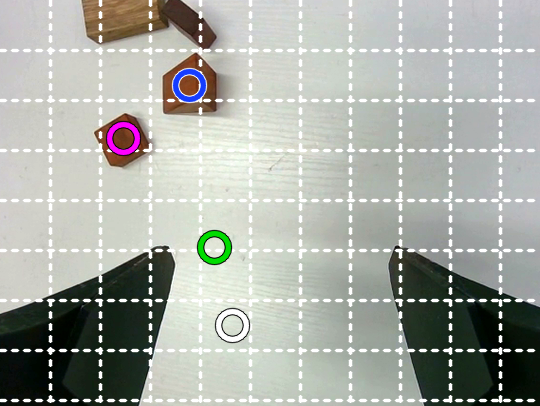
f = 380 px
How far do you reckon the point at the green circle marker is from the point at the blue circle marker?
approx. 4.6 inches
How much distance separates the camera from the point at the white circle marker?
approx. 10.9 inches
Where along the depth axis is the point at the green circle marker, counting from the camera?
approx. 11.0 inches
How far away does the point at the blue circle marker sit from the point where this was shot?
approx. 9.8 inches
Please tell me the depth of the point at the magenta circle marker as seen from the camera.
approx. 10.8 inches
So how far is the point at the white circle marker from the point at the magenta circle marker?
approx. 6.3 inches
